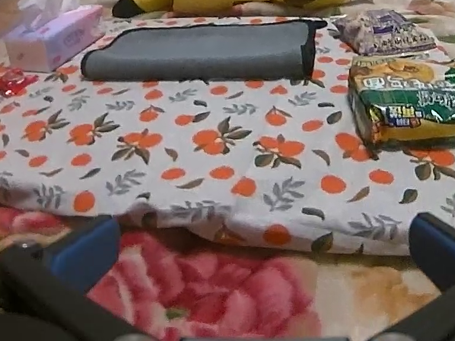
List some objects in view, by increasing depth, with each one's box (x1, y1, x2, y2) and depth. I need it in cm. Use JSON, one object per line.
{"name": "gray folded mat", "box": [81, 20, 327, 81], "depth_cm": 54.1}
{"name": "pink tissue box", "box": [4, 5, 102, 72], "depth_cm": 57.8}
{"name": "clear plastic snack bag", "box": [335, 9, 436, 56], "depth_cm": 59.1}

